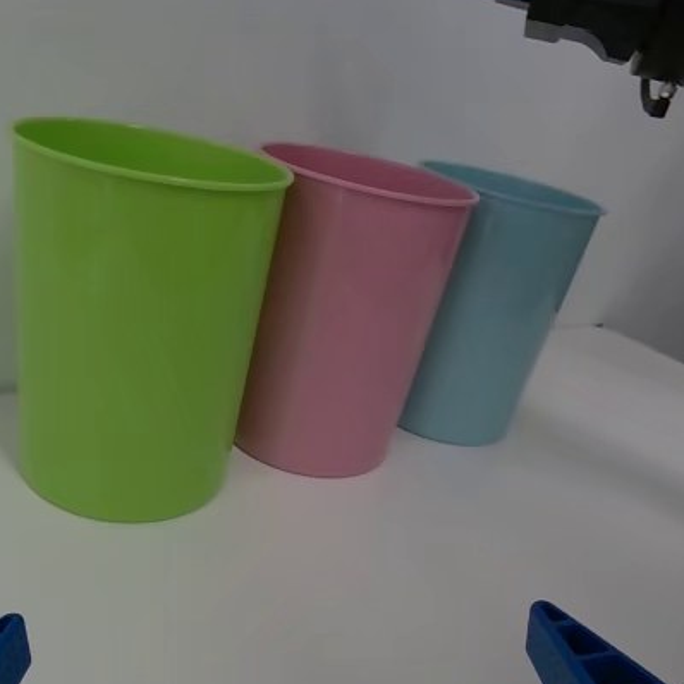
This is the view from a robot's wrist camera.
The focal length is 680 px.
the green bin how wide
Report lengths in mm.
136
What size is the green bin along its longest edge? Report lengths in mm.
248
